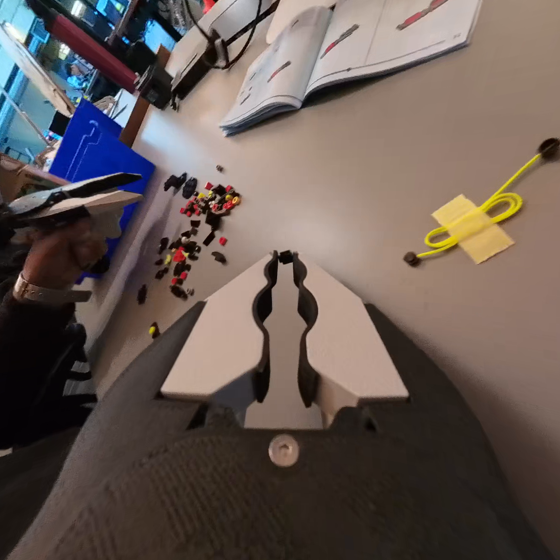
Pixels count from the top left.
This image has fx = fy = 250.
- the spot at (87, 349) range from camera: 46.7 cm
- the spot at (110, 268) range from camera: 51.6 cm
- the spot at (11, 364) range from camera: 36.0 cm
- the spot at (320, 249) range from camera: 17.4 cm
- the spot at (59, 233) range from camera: 33.2 cm
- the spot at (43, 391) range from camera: 39.7 cm
